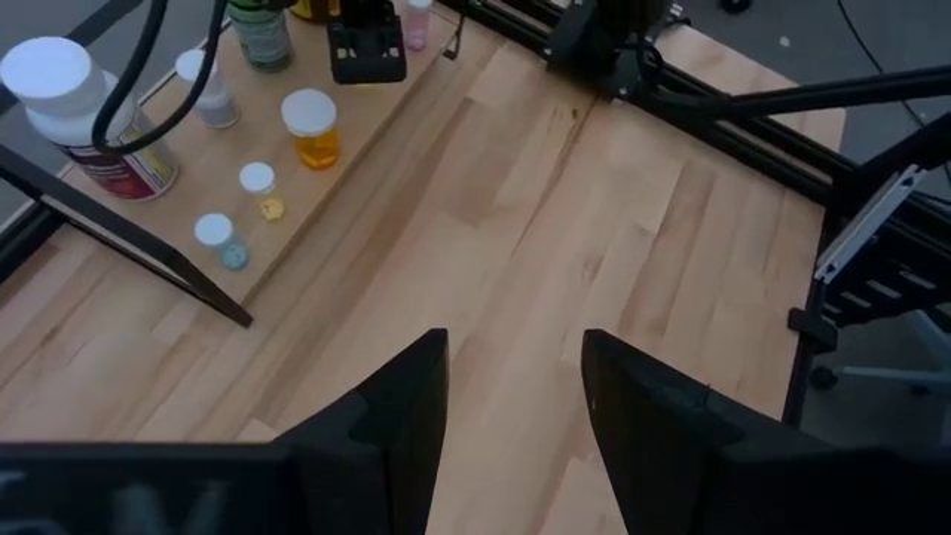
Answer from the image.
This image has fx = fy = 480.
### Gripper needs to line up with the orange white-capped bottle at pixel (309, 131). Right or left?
left

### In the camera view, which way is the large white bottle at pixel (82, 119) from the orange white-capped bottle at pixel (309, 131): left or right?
left

